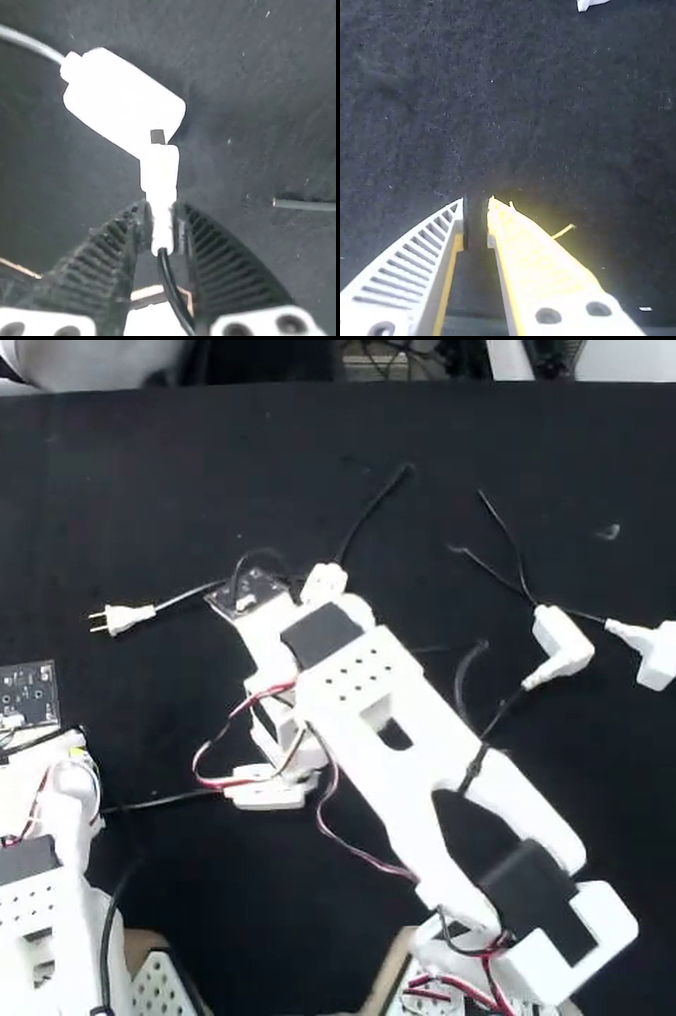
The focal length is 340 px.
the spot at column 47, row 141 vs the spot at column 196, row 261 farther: the spot at column 47, row 141
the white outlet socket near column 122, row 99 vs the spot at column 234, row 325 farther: the white outlet socket near column 122, row 99
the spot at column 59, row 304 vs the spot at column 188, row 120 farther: the spot at column 188, row 120
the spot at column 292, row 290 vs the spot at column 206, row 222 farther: the spot at column 292, row 290
